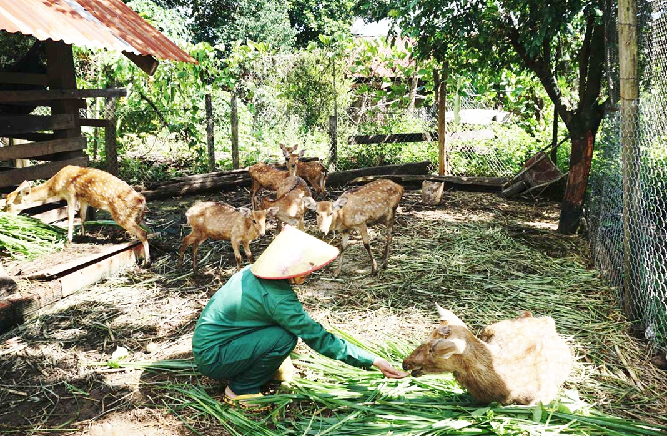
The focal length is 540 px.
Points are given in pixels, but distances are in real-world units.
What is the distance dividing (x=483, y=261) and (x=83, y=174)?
5331mm

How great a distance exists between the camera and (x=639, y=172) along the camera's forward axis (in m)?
4.92

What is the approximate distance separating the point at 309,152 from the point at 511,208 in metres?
6.37

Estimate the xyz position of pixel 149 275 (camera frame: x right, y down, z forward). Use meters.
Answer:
(-2.24, 0.70, 6.57)

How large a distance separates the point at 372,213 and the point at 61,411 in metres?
4.24

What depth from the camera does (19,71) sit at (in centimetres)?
783

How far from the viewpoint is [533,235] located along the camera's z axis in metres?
8.02

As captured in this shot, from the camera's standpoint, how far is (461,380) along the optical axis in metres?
3.57

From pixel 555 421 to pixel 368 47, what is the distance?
42.2 feet

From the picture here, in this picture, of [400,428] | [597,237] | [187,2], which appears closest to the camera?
[400,428]

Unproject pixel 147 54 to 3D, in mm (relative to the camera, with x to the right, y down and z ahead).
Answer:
(-2453, -2162, 7170)

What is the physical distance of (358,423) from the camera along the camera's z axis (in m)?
3.57

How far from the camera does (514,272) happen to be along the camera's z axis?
6.55 meters

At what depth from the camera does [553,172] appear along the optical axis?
996 cm

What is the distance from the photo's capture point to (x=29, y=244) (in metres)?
6.63

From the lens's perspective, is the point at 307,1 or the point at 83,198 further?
the point at 307,1

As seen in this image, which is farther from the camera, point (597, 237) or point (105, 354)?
point (597, 237)

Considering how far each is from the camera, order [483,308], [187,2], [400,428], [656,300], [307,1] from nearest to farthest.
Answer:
[400,428], [656,300], [483,308], [187,2], [307,1]

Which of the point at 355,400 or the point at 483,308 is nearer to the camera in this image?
the point at 355,400

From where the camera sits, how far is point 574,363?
4.42m

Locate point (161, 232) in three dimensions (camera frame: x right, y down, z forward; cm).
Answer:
(-255, 22, 799)

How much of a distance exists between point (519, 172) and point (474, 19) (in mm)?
4052

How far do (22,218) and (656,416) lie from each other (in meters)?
7.12
